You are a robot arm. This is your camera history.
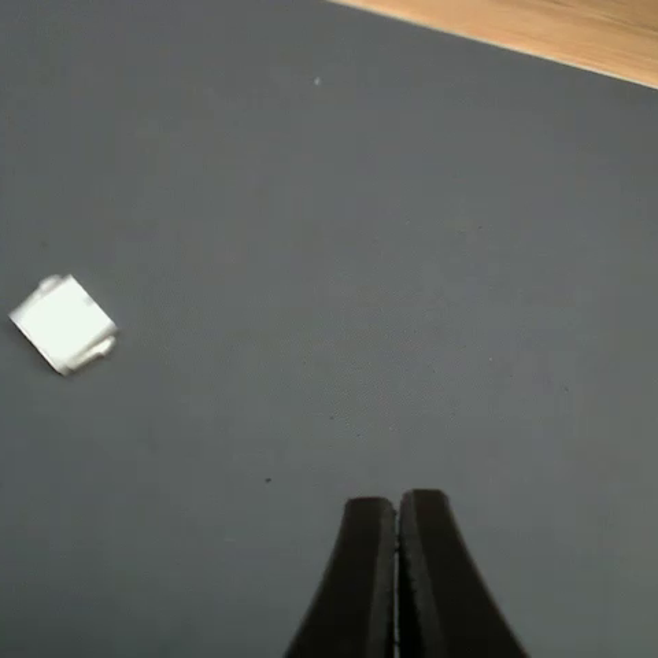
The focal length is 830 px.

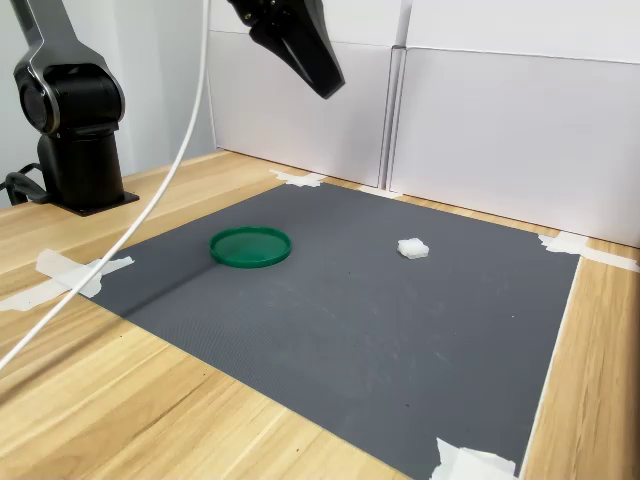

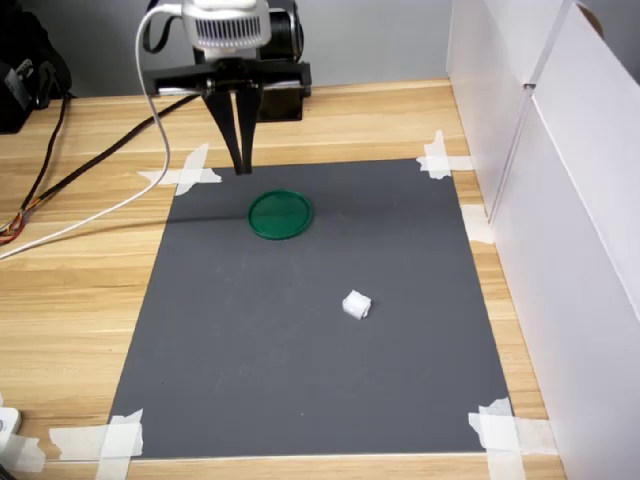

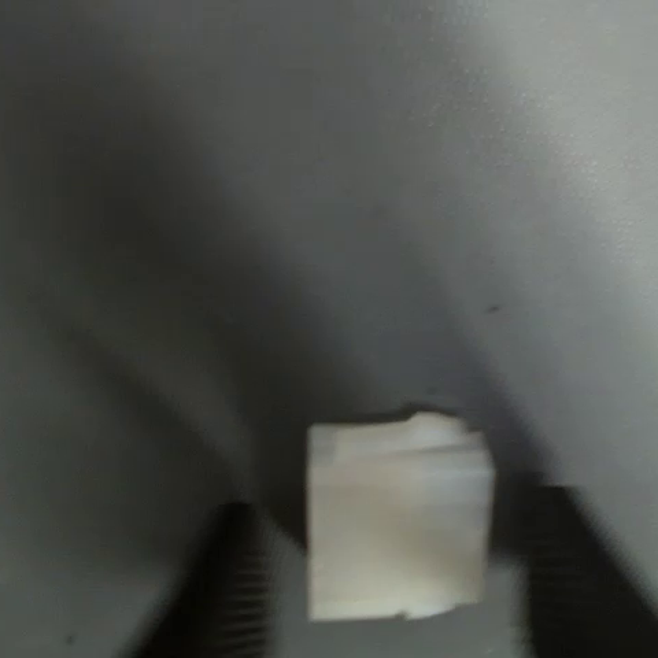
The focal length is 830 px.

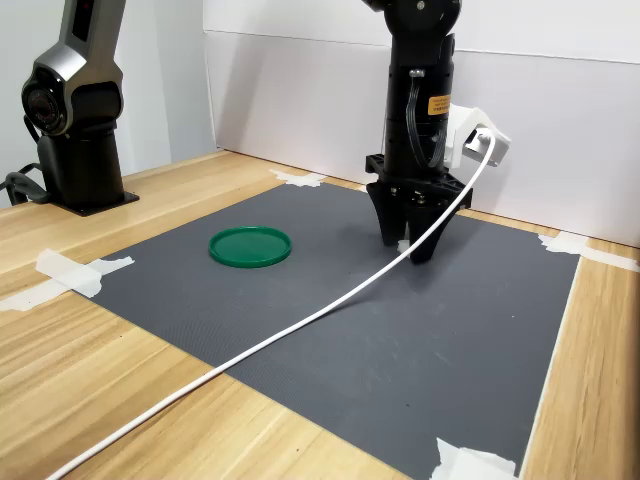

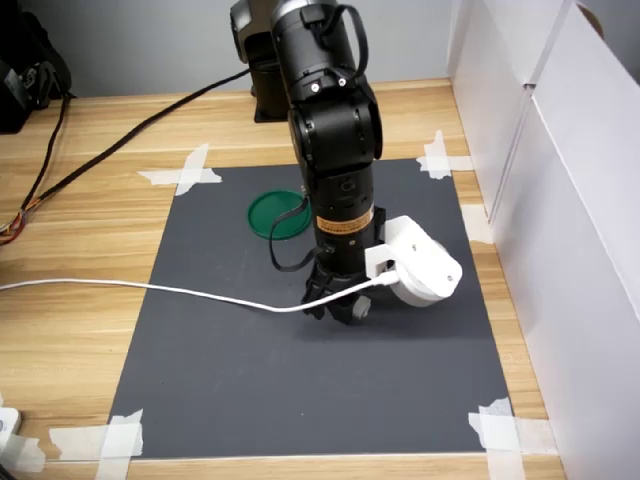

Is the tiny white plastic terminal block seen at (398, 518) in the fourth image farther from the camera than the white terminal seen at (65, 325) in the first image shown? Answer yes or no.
no

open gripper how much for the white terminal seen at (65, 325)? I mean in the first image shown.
3.1 cm

